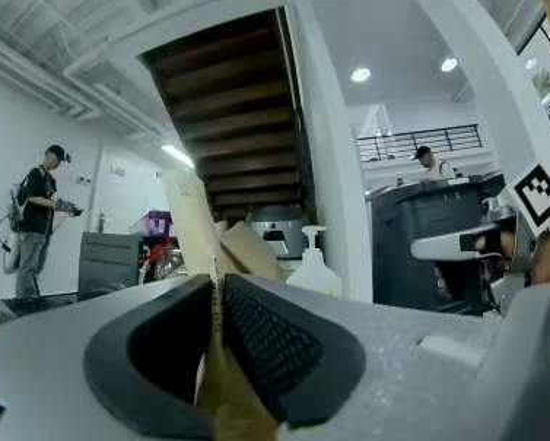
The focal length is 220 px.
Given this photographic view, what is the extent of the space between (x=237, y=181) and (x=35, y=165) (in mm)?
2489

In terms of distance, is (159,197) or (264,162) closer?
(264,162)

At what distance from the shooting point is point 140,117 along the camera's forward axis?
2243mm

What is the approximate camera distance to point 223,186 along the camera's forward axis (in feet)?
9.410

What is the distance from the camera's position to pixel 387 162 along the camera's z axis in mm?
6827

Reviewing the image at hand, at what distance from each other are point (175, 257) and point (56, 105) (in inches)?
97.09

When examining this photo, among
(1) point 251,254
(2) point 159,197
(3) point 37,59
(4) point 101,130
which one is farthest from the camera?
(2) point 159,197

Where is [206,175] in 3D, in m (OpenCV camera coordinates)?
(-0.862, -0.550, 2.663)

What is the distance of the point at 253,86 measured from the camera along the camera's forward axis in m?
1.847

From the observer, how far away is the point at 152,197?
3.572 metres

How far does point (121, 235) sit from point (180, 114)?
1.515 m

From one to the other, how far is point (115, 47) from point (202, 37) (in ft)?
2.599

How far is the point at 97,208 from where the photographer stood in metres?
2.383

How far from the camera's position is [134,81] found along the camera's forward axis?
1.615 metres

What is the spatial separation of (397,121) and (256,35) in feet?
22.605

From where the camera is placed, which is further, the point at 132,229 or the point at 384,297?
the point at 132,229

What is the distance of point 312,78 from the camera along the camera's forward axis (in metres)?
1.231

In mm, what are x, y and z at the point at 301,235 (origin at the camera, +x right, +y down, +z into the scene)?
(215, 127, 1881)

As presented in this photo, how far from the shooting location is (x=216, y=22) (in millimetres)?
1175

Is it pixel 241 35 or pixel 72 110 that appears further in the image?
pixel 72 110

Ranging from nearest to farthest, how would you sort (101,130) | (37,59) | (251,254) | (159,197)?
(251,254), (37,59), (101,130), (159,197)

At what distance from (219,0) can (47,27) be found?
1736 mm

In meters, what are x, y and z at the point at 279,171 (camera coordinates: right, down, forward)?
(0.067, -0.606, 2.753)
